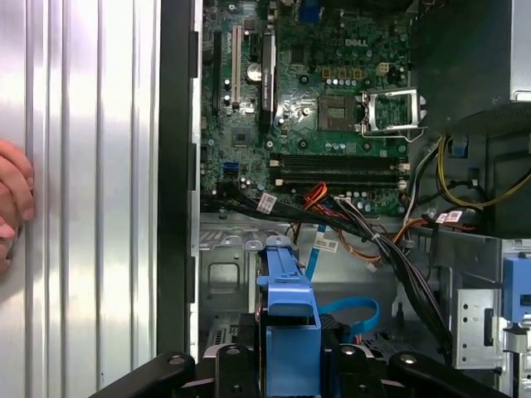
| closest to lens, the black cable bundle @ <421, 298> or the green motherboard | black cable bundle |
